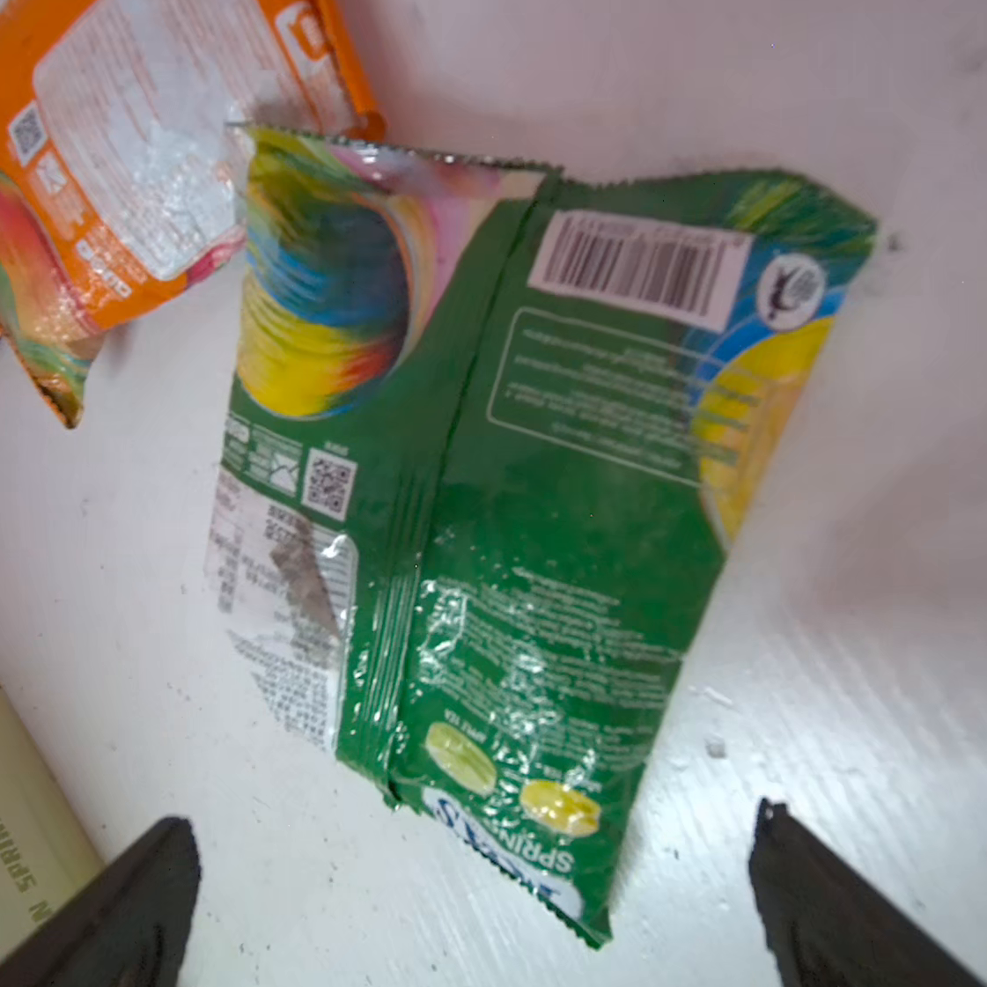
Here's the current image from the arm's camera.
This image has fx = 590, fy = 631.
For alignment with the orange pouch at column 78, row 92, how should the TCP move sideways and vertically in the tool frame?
9.5 cm to the left / 10.9 cm up
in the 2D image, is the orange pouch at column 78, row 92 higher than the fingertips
yes
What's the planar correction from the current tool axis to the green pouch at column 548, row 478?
1.7 cm to the right / 4.3 cm up
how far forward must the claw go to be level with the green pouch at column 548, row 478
3.8 cm
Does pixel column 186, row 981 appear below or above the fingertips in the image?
below
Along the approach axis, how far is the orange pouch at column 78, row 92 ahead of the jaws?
11.7 cm
